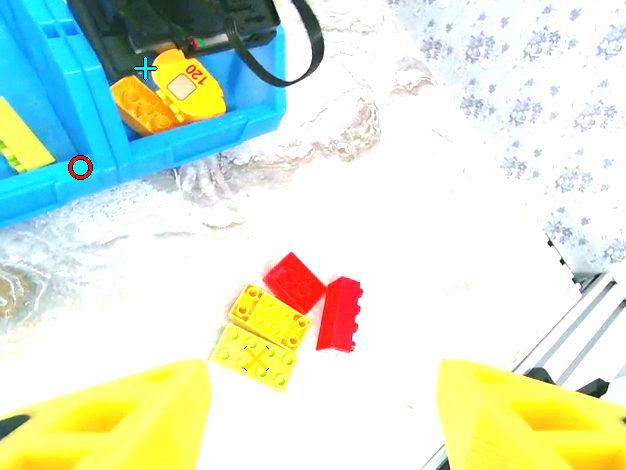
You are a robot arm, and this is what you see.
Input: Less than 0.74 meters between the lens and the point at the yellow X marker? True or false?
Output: True
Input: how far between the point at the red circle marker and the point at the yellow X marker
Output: 0.188 meters
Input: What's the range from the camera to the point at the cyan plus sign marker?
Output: 0.242 meters
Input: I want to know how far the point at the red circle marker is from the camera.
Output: 0.263 meters
